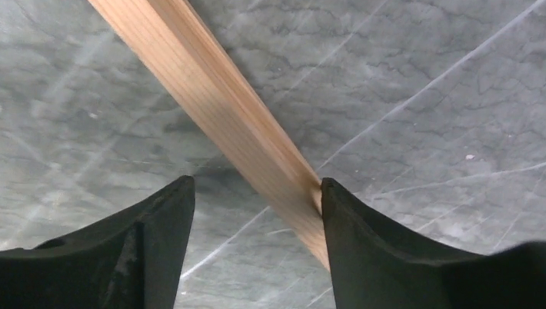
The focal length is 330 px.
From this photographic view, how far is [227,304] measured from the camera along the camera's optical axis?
0.209 metres

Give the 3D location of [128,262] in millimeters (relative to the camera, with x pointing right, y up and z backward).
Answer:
(-35, -26, -80)

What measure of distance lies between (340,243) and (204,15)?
91 mm

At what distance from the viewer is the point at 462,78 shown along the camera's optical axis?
14.1 centimetres

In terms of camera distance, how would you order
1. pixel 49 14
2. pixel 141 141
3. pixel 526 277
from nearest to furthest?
pixel 526 277 → pixel 49 14 → pixel 141 141

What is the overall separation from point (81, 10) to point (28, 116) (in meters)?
0.051

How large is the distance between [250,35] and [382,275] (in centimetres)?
9.4

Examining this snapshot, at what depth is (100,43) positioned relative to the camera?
12.0 cm

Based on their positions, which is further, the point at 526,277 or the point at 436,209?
the point at 436,209

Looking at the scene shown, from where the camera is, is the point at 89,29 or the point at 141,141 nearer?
the point at 89,29

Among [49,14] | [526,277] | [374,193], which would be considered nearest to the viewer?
[526,277]

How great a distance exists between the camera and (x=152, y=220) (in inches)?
3.74

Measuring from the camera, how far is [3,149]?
0.456 ft

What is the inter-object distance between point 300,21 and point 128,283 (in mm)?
101

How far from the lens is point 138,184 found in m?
0.155

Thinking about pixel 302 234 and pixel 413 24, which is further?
pixel 302 234

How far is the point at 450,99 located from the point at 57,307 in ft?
0.506

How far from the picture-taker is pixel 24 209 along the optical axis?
6.16 inches

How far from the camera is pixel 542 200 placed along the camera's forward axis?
186mm

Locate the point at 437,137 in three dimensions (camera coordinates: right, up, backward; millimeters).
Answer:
(77, 8, -157)

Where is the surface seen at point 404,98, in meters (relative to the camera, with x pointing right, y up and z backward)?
(0.057, 0.024, -0.144)

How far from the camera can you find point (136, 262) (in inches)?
3.31

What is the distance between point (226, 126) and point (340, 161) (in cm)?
6.3
